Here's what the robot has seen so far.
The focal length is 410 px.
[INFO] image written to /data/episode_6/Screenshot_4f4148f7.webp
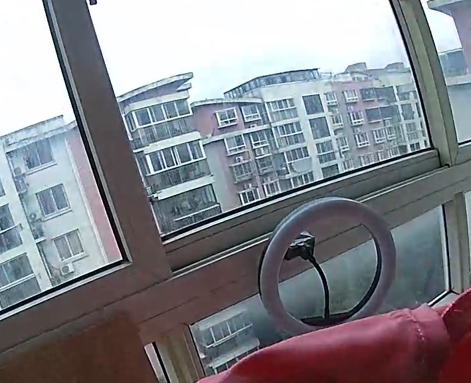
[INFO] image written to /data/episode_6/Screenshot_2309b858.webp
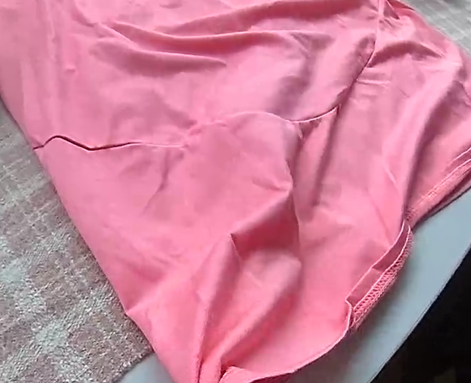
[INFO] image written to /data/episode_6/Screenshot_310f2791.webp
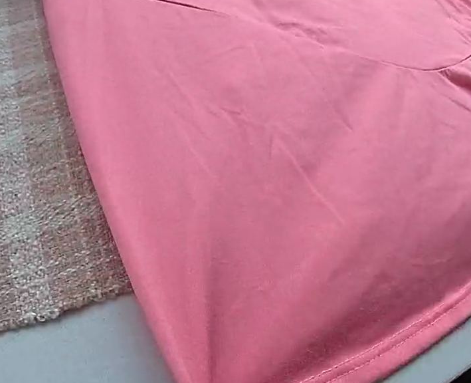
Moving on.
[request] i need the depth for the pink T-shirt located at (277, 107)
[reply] About 21.1 centimeters.
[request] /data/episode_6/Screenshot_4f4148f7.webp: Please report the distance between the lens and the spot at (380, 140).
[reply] I'd say 101.2 centimeters.
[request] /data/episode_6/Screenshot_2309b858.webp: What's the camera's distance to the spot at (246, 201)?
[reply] Estimated at 21.2 centimeters.
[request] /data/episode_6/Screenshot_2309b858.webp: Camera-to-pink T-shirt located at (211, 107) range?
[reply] It's roughly 26.3 centimeters from the lens.
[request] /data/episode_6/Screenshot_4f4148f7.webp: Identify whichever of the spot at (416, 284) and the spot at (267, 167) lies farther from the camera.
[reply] The spot at (416, 284), by depth.
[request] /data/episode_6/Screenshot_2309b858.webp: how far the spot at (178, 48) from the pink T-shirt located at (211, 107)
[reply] Best guess: 6.8 centimeters.
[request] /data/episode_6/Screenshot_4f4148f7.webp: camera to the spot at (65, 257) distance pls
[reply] 63.9 centimeters, roughly.
